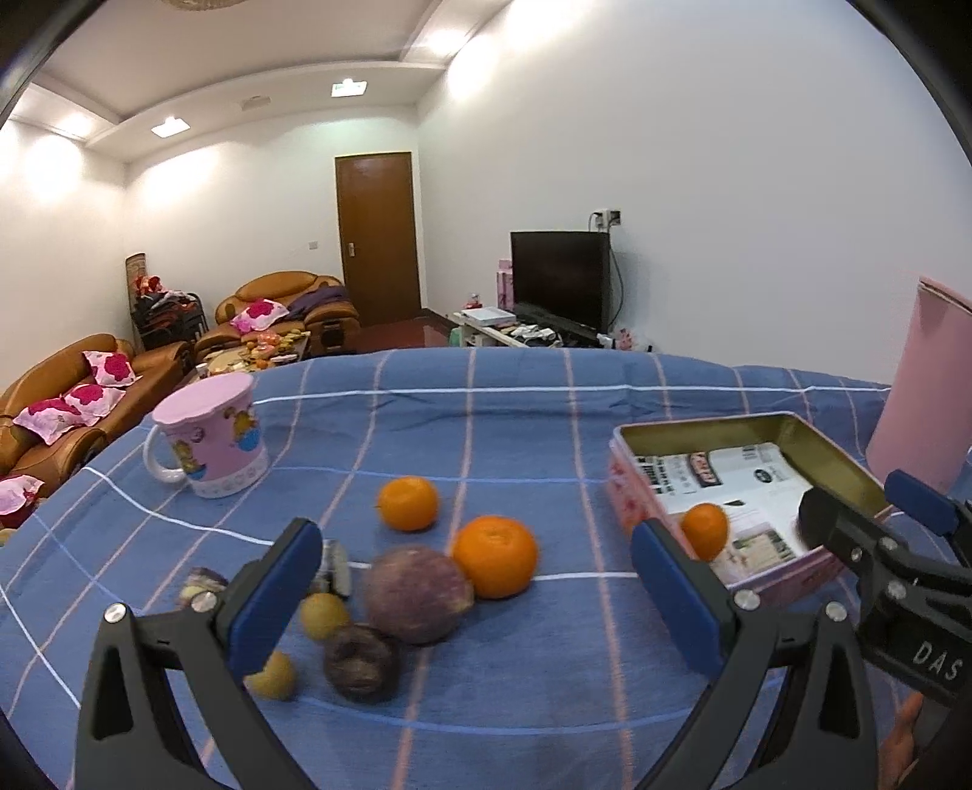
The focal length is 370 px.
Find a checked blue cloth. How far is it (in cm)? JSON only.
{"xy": [516, 426], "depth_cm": 31.7}
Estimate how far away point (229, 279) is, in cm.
326.9
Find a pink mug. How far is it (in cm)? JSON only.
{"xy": [210, 435], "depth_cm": 24.1}
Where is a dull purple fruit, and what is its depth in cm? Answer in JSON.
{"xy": [418, 594], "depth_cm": 14.4}
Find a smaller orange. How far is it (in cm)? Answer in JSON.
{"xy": [407, 503], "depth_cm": 22.5}
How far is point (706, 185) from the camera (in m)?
0.953
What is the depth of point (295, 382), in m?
0.371
